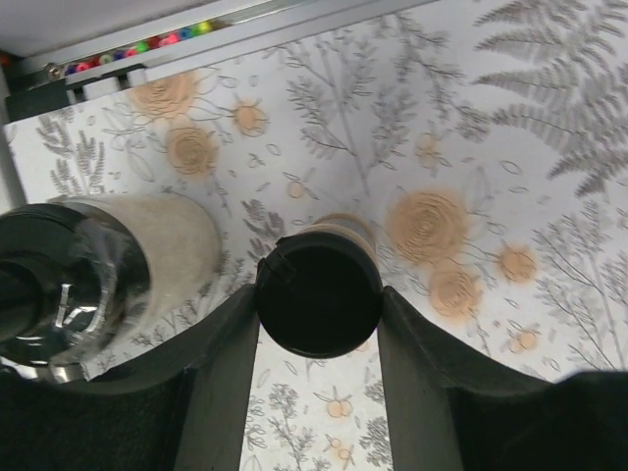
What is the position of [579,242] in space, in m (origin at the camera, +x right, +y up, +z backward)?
(0.149, -0.004, -0.231)

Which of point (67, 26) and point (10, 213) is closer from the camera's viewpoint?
point (10, 213)

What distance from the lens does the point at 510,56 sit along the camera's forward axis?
0.22 metres

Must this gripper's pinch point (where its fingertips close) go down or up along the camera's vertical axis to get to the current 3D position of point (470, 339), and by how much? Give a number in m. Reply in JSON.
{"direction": "down", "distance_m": 0.039}

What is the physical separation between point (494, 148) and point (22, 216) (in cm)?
21.8

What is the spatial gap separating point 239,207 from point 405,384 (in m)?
0.17

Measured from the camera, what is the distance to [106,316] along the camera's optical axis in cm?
14.4

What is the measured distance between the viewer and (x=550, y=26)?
0.22m

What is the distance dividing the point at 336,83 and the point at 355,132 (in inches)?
1.13

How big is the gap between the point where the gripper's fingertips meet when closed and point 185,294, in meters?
0.09

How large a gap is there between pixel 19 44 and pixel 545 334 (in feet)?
1.22

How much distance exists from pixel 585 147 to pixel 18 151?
1.062 feet

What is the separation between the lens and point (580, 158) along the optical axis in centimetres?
22.6

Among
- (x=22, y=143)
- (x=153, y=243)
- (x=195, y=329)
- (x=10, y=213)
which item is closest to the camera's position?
(x=195, y=329)

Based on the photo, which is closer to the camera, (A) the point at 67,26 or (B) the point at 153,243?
(B) the point at 153,243

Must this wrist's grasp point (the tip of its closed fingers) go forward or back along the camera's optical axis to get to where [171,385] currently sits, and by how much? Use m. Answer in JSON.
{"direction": "back", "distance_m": 0.083}

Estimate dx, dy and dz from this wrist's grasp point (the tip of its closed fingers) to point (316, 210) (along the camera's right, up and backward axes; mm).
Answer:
(0, 35, -92)

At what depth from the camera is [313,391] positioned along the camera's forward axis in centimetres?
25.4

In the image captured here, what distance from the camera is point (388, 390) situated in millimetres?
119

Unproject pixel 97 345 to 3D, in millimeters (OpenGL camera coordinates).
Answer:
(-74, -38, -146)

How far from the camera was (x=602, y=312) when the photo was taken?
0.768ft

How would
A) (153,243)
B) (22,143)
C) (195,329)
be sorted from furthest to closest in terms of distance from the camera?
(22,143) > (153,243) > (195,329)

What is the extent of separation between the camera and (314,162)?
23.8 cm

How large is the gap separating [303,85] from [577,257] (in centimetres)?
18.1

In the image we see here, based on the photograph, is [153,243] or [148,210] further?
[148,210]

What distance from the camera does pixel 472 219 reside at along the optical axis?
0.769 feet

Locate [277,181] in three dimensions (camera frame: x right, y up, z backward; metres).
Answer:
(-0.021, 0.031, -0.241)
